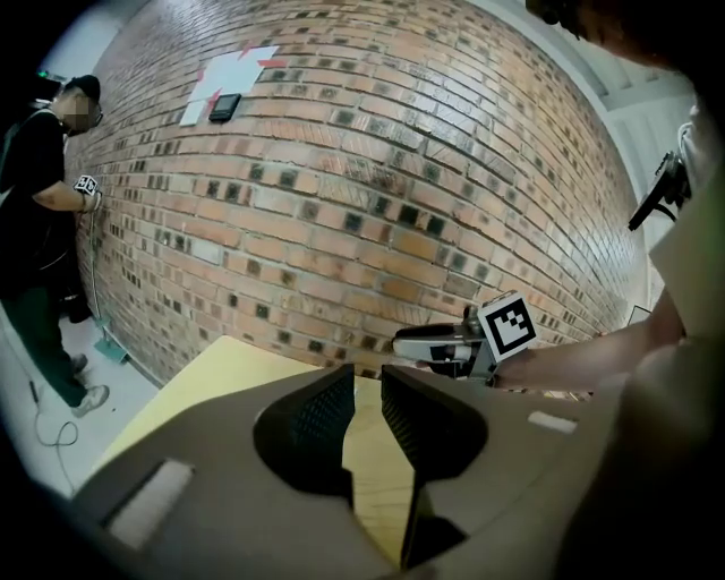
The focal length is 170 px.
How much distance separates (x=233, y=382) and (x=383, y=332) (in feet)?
1.383

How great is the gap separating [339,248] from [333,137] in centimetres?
27.2

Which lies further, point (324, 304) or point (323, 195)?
point (324, 304)

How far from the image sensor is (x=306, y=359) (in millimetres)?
495

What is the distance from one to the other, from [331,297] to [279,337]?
212mm

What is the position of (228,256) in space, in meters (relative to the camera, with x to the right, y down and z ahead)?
(-0.375, -0.081, 0.395)

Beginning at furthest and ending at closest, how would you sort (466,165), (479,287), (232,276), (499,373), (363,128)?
1. (479,287)
2. (232,276)
3. (466,165)
4. (363,128)
5. (499,373)

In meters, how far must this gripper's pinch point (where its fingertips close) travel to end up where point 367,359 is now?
0.429

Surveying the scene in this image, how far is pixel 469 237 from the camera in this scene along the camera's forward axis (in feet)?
1.323

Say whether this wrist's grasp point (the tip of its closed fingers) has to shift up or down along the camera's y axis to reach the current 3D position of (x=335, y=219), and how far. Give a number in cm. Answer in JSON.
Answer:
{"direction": "up", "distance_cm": 21.0}

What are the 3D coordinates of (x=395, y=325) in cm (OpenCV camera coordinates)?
(8.9, 11.3, 47.0)

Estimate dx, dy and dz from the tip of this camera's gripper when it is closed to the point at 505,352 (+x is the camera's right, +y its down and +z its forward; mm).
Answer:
(155, 24, 46)

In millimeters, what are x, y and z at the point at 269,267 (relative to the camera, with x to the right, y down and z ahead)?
(-248, -47, 410)

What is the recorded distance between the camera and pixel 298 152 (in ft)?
1.083

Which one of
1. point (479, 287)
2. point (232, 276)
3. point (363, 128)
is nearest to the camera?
point (363, 128)

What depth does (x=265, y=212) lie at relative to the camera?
1.209ft

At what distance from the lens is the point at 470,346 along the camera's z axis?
19.0 centimetres

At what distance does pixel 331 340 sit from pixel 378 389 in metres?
0.220

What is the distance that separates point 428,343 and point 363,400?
1.117 feet

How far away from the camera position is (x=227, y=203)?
0.353m

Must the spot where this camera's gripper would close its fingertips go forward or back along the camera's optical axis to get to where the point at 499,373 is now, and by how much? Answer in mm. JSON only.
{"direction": "forward", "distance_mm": 77}

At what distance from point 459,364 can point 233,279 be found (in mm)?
558

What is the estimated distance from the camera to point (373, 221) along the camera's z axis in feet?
1.269

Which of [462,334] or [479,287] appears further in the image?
[479,287]

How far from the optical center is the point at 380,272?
16.70 inches

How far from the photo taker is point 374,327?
470mm
